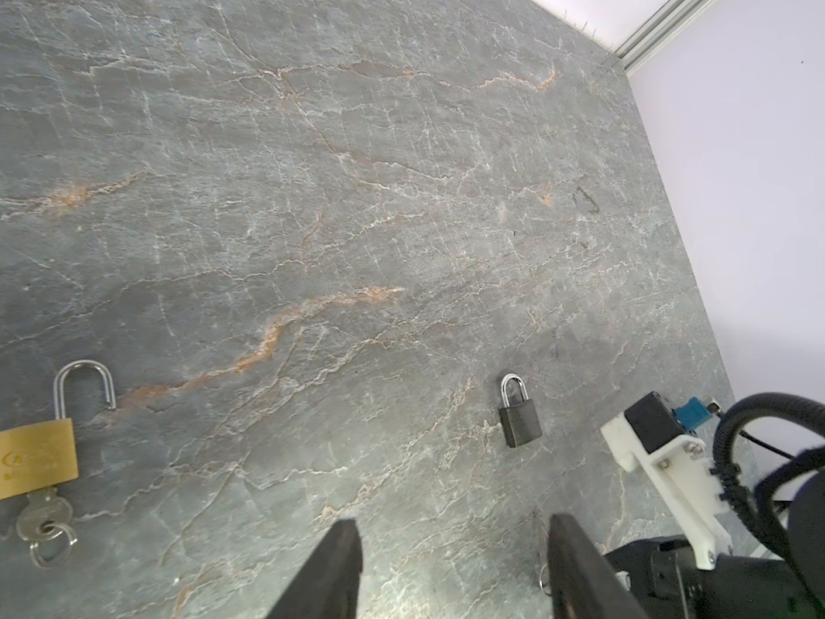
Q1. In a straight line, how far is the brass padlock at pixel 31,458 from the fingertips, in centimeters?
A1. 17.8 cm in a straight line.

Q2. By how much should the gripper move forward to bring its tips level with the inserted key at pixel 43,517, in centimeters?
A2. Roughly 4.9 cm ahead of the tips.

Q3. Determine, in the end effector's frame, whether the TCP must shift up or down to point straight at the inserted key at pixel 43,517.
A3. In the gripper's own frame, the vertical direction toward the inserted key at pixel 43,517 is down.

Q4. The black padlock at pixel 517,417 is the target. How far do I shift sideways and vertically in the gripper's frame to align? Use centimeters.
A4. It's 5.7 cm to the right and 11.3 cm down.

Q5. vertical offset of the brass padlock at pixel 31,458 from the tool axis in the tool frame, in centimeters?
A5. Move the gripper 3.0 cm down.

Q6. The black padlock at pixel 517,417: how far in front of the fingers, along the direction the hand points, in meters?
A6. Estimated 0.177 m.

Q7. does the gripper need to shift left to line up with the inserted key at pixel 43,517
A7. yes

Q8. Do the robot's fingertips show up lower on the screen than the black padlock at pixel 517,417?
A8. Yes.

